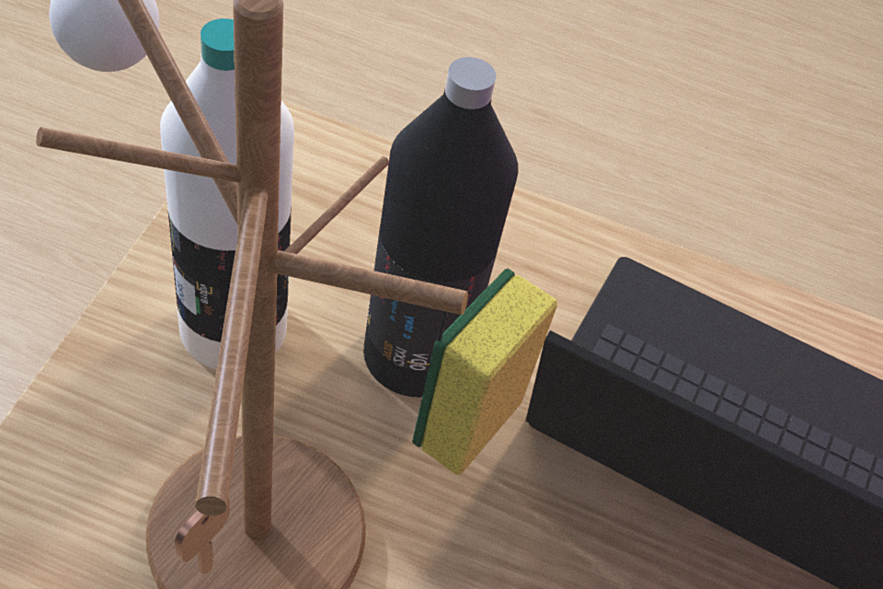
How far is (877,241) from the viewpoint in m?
2.225

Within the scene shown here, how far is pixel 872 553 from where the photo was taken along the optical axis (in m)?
0.754

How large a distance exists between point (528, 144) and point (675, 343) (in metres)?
1.346

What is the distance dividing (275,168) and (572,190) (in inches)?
68.37

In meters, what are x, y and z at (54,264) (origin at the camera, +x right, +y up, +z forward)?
(-0.671, 0.052, 1.927)

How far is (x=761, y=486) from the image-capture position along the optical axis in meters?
0.753

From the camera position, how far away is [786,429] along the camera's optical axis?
3.025 ft

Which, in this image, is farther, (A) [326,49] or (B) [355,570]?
(A) [326,49]

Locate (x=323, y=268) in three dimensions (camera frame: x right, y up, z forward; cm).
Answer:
(-5.8, 1.3, 54.6)

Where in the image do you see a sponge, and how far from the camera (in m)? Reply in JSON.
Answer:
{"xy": [482, 370], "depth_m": 0.557}

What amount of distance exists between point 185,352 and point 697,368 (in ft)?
1.410

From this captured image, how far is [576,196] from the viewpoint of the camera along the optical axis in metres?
2.190

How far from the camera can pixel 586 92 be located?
7.804ft

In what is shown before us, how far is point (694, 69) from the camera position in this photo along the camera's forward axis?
2.473 meters

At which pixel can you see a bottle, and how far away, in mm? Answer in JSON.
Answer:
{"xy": [439, 219], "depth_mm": 733}

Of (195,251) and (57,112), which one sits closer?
(195,251)

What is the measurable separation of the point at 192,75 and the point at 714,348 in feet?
1.664

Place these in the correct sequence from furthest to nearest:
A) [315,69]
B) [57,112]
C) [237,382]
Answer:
[315,69], [57,112], [237,382]

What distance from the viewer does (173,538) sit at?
79.3 centimetres
